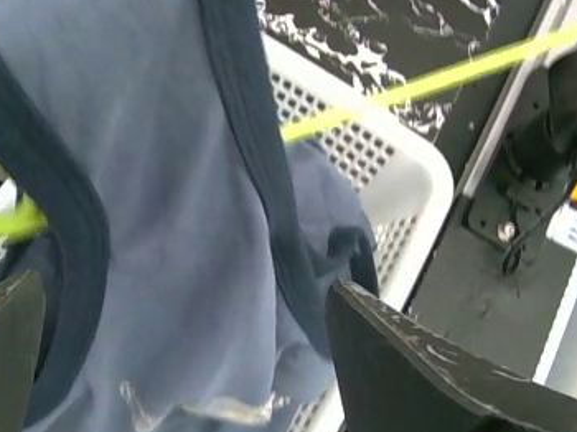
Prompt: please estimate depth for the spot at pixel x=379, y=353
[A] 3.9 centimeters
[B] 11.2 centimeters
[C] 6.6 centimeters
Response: B

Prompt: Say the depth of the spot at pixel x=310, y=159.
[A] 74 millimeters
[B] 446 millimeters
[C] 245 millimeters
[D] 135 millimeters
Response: B

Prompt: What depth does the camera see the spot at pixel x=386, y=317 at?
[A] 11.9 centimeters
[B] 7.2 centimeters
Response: A

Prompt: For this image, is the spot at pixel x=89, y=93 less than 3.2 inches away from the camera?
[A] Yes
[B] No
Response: B

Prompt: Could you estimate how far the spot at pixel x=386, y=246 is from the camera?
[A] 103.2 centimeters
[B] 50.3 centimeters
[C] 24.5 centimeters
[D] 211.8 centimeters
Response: B

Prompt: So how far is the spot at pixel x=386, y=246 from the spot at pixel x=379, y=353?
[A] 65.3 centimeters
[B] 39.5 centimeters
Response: B

